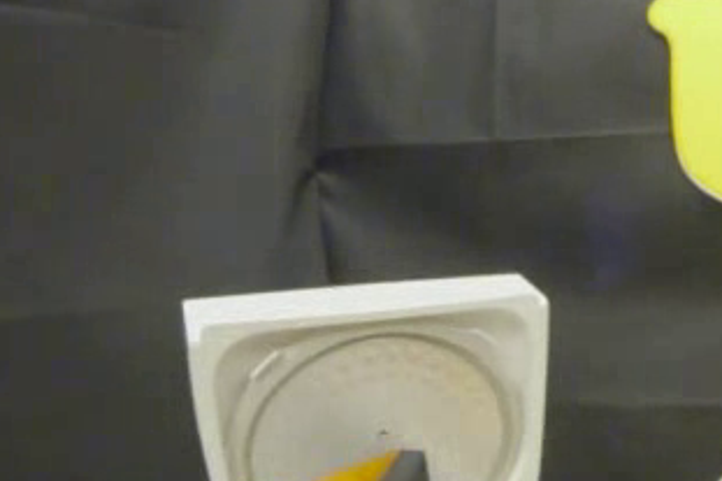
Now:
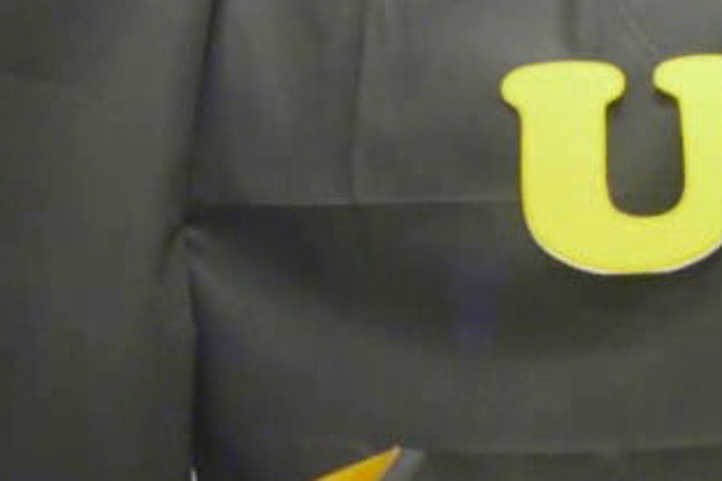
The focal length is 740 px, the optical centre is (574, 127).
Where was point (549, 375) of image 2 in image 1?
[704, 322]
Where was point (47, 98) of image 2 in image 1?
[164, 46]
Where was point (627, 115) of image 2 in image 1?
out of view
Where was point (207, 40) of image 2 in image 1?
out of view
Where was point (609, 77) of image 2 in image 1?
out of view
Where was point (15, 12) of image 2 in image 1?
out of view
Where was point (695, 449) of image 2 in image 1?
out of view
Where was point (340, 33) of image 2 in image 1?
out of view
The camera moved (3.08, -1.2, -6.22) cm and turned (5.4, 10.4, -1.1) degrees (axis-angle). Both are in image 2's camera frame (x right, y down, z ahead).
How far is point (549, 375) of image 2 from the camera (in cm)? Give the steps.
Same point in image 1: (704, 322)
Lens distortion: too large to triangulate
Depth ≈ 95.2 cm
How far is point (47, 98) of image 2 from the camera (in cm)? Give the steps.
Same point in image 1: (164, 46)
Lens distortion: too large to triangulate
Depth ≈ 86.1 cm
